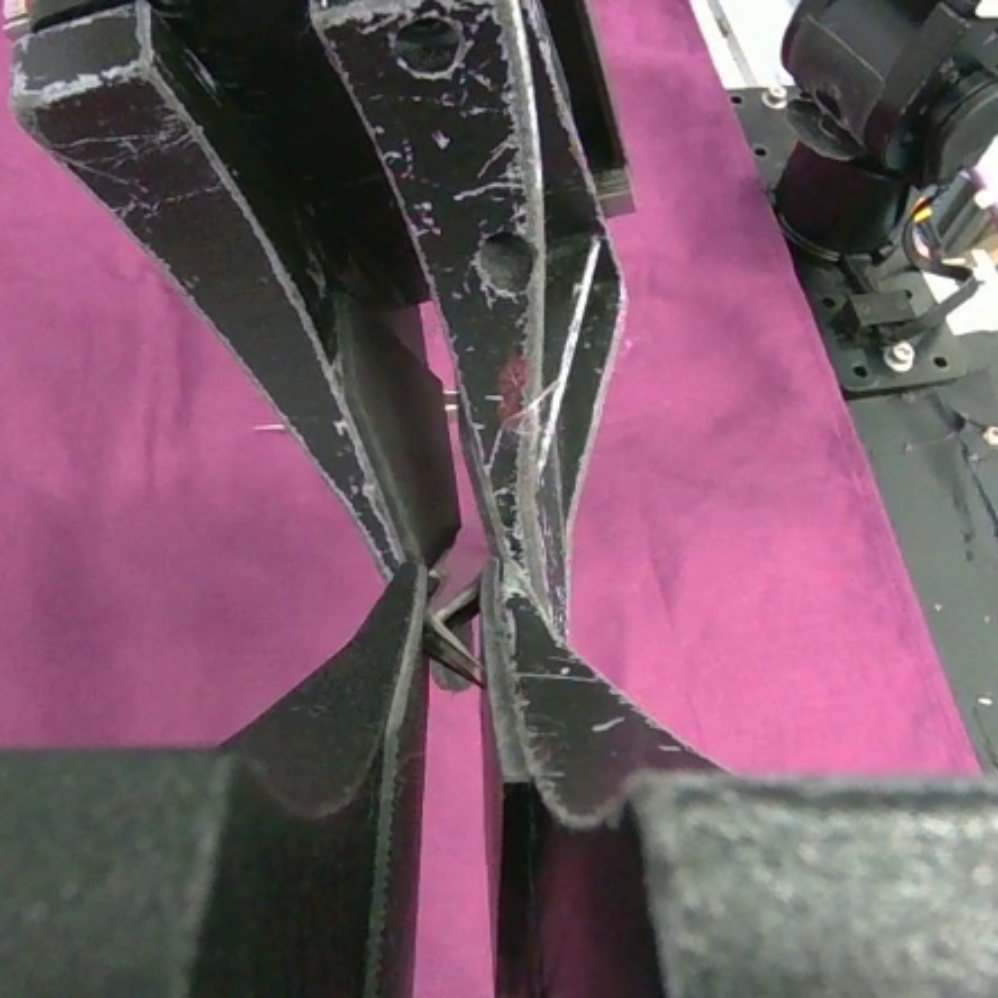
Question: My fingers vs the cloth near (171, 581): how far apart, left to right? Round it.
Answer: Left by 11 cm

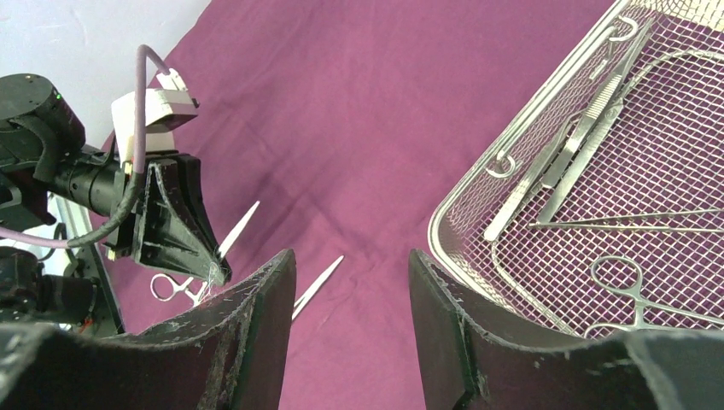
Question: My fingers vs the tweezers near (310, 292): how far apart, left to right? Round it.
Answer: Left by 5 cm

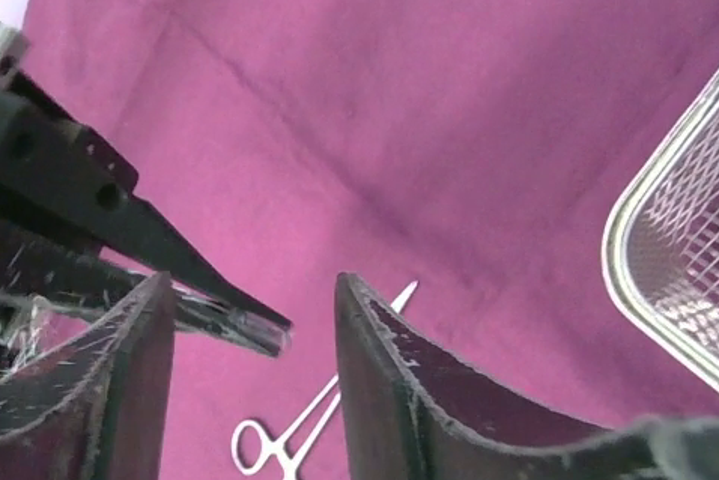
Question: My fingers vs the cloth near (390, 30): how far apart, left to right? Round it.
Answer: Right by 7 cm

